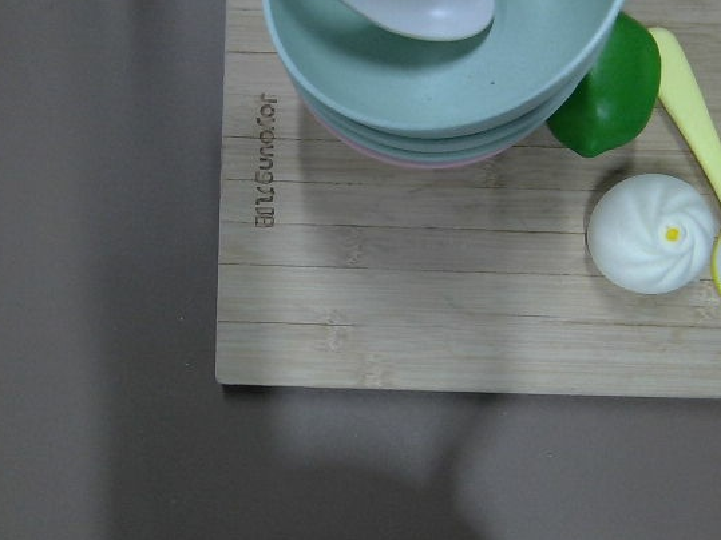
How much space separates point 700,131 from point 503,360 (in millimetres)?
158

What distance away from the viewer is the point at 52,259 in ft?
1.13

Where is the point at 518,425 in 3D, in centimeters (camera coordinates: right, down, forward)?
(8.6, 8.5, 33.8)

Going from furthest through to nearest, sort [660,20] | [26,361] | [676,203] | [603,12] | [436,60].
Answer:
[26,361] > [660,20] > [676,203] > [436,60] > [603,12]

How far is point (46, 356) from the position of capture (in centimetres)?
34.5

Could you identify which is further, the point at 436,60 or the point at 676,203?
the point at 676,203

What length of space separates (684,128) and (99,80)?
315mm

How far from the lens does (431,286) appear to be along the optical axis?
33.0 centimetres

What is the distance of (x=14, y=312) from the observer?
1.130ft

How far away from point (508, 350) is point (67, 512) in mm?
258

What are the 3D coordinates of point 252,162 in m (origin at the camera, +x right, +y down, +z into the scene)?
(-0.058, -0.057, 0.329)

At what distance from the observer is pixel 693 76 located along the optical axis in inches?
12.73

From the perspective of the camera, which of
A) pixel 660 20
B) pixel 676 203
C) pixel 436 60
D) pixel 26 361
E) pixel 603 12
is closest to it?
pixel 603 12

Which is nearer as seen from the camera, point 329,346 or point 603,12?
point 603,12

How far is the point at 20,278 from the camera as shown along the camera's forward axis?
1.128 ft

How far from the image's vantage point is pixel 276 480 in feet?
1.12

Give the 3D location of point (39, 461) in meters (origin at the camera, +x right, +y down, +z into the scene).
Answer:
(-0.177, 0.106, 0.346)

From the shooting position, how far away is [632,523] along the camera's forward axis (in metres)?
0.34

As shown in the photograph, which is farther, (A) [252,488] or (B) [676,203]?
(A) [252,488]

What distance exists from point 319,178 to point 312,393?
117 millimetres

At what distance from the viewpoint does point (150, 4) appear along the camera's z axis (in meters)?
0.34

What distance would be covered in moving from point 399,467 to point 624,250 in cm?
16.4

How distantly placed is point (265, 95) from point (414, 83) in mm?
94
